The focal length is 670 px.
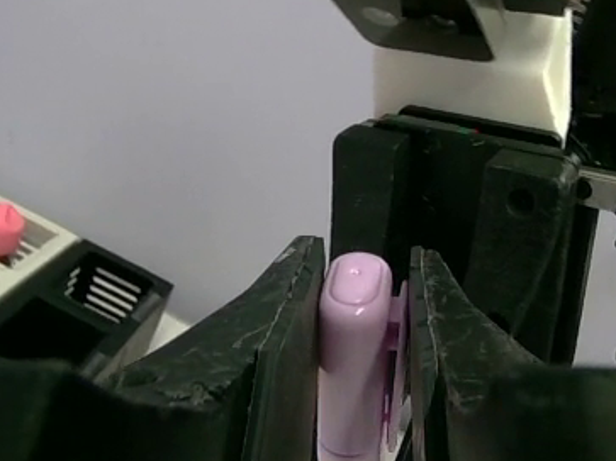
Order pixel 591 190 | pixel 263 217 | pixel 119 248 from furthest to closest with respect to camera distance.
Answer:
pixel 119 248 → pixel 263 217 → pixel 591 190

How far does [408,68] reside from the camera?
19.1 cm

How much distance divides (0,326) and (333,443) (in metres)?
0.52

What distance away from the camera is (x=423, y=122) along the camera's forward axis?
18.8cm

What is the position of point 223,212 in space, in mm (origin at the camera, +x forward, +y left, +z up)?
(845, 102, 23)

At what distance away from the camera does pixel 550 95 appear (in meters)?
0.17

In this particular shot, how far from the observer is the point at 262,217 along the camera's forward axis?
835mm

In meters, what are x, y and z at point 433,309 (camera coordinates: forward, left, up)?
(0.103, -0.020, -0.012)

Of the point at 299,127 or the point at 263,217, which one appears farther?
the point at 263,217

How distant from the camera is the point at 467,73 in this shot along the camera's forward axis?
0.591 feet

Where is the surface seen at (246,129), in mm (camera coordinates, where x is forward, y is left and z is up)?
(790, 70, 119)

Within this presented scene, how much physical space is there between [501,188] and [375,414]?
0.210ft

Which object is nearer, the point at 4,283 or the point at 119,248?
the point at 4,283

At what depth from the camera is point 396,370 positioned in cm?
14.6

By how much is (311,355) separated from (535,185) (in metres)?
0.07

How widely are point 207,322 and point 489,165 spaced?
95 millimetres

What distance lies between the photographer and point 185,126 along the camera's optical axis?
0.81 metres

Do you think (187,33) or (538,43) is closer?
(538,43)

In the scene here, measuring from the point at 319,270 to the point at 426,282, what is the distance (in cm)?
2.8

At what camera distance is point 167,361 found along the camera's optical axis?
0.282 ft

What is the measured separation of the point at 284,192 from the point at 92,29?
28.8cm

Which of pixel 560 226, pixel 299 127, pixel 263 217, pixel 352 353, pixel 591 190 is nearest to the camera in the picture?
pixel 352 353

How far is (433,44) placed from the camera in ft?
0.58
